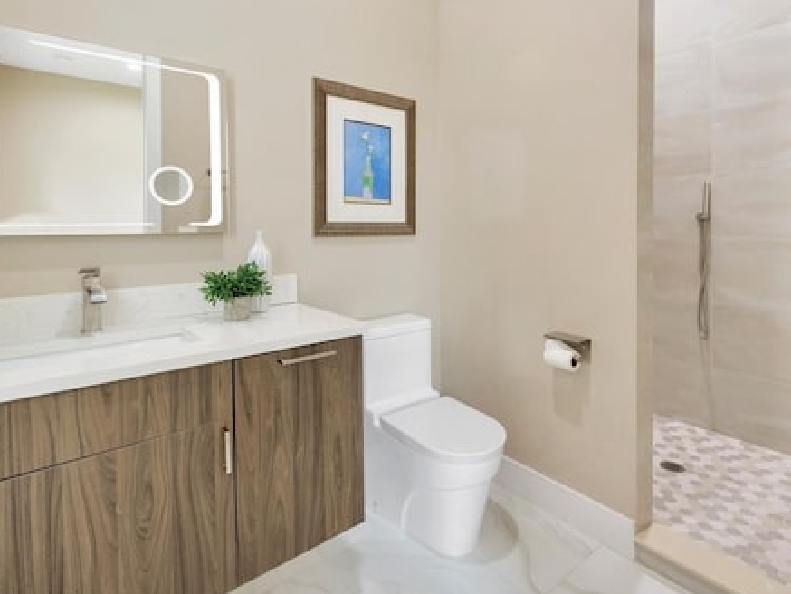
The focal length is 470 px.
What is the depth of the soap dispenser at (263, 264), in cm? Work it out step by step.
Edge pixels: (258, 230), (263, 312)
Actual size: about 31.3 cm
Size in the image = sqrt((263 - 258)^2 + (312 - 230)^2) = 82 px
Distance = focal length * actual size / size in the image = 470 * 31.3 / 82 = 179.4 cm
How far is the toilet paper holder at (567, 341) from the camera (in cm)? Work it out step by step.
Edge pixels: (543, 337), (591, 349)
Actual size: about 19.2 cm
Size in the image = sqrt((591 - 543)^2 + (349 - 337)^2) = 49 px
Distance = focal length * actual size / size in the image = 470 * 19.2 / 49 = 184.2 cm
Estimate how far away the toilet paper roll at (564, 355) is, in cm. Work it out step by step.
Edge pixels: (543, 350), (581, 363)
Actual size: about 15.8 cm
Size in the image = sqrt((581 - 543)^2 + (363 - 350)^2) = 40 px
Distance = focal length * actual size / size in the image = 470 * 15.8 / 40 = 185.7 cm
